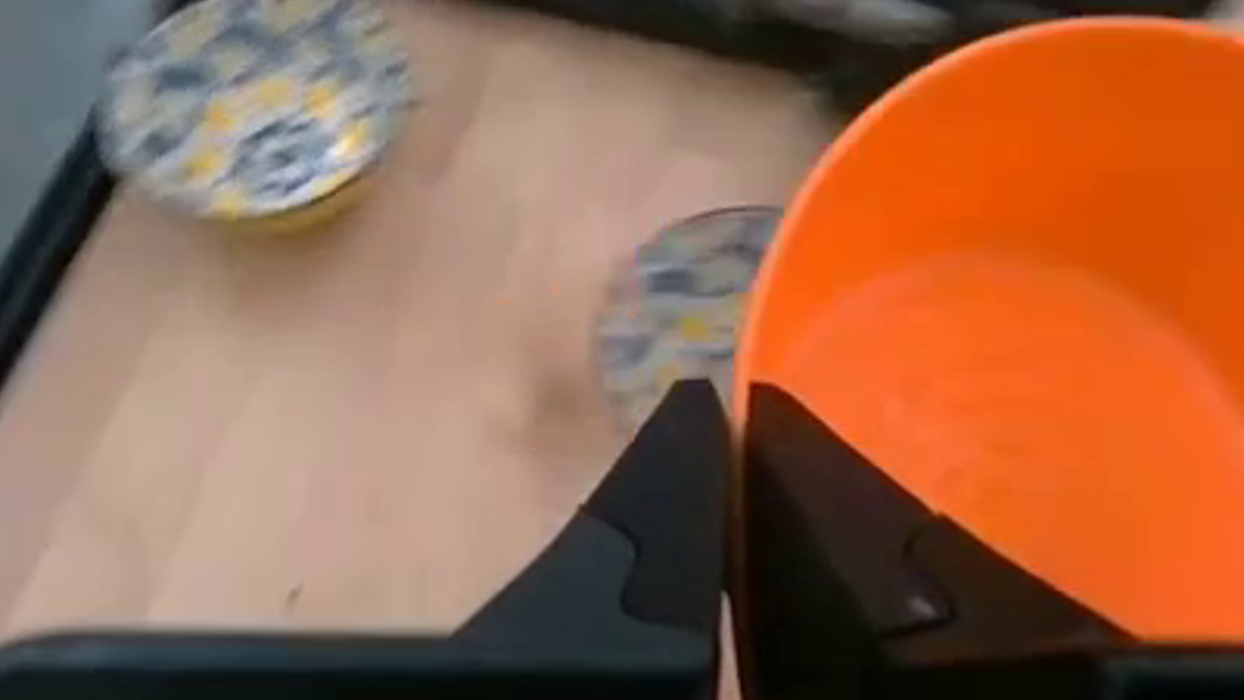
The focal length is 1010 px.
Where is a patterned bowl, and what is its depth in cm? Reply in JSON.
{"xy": [250, 113], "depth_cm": 45.9}
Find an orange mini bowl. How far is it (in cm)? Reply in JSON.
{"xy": [1164, 306], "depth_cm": 15.6}
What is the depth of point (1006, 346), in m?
0.15
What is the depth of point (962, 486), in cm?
14.4
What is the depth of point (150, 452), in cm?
40.1
